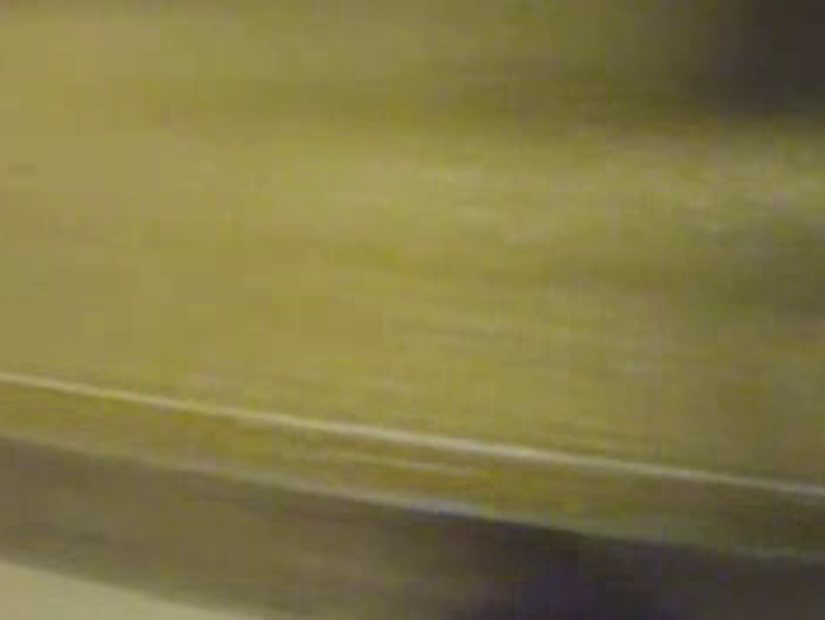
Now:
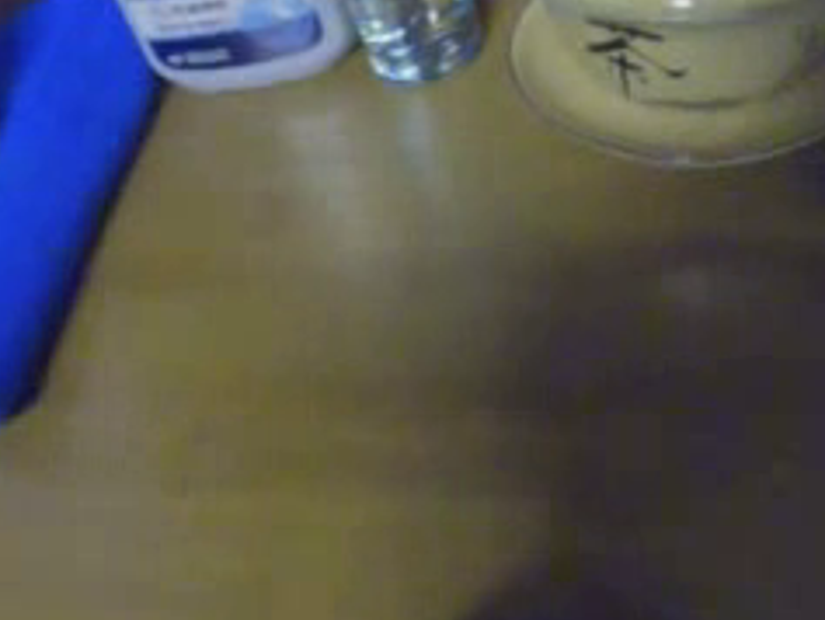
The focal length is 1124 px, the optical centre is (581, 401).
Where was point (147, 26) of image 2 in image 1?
out of view
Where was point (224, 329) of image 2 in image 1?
out of view
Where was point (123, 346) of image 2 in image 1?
out of view
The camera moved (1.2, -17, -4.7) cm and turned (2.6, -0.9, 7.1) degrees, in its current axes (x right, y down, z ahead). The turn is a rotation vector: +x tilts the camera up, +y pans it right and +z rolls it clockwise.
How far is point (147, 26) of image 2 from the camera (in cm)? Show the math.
Same point in image 1: out of view, so can't triangulate
Estimated depth ≈ 26.5 cm
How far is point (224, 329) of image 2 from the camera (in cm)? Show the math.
Same point in image 1: out of view, so can't triangulate
Estimated depth ≈ 24.5 cm
